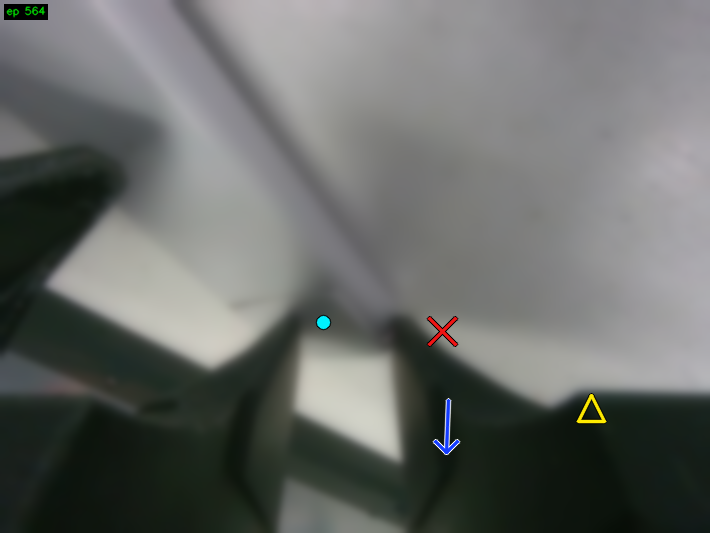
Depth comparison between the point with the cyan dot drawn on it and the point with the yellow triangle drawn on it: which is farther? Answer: The point with the cyan dot drawn on it
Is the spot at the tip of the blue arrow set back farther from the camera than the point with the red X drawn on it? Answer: No
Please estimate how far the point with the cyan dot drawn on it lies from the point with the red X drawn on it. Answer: 44 millimetres
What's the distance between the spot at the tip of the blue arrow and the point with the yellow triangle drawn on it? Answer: 32 millimetres
